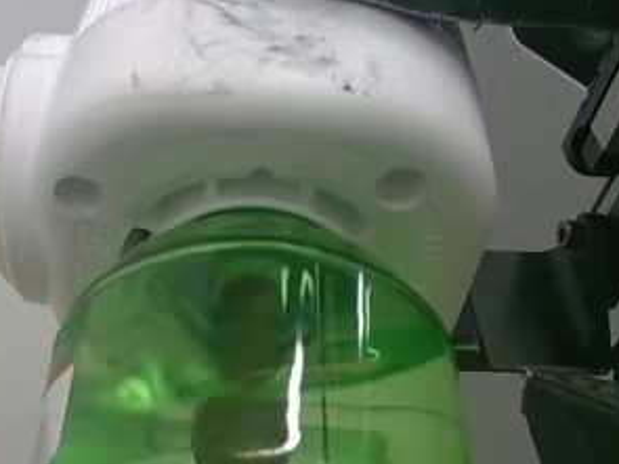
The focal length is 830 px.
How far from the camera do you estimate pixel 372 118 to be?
8.8cm

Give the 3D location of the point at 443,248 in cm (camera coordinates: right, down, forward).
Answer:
(1.5, 0.2, 10.3)

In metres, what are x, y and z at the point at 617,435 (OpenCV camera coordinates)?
(0.030, 0.020, 0.085)

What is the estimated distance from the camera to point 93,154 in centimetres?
8.7

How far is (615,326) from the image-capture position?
0.472 ft

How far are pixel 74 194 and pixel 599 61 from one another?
95 millimetres

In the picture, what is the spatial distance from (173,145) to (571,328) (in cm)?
8.4

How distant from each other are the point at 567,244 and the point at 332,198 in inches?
2.93

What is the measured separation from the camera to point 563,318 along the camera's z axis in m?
0.14

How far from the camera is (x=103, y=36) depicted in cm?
9.1

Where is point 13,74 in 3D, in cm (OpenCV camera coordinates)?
(-3.4, -1.8, 9.4)

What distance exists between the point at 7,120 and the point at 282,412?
0.05 meters

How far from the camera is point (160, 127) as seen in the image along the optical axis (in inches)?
3.36

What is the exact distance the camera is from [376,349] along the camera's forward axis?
0.09m

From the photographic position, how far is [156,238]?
0.295ft

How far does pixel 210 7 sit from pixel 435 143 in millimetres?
28

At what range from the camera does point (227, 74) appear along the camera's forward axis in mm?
86
